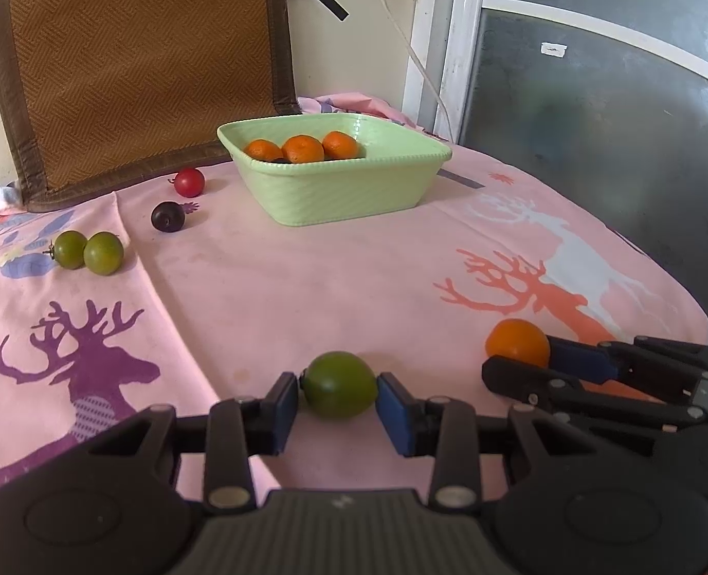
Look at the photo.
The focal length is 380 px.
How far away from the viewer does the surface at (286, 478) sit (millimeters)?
About 129 millimeters.
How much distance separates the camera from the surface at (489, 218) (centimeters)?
About 32.1 centimeters.
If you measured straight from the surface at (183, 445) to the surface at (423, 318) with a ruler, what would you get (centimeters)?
About 15.1 centimeters.
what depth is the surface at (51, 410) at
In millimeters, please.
About 128 millimeters.
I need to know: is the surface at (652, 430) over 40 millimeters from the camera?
Yep.
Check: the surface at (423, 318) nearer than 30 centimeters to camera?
Yep.
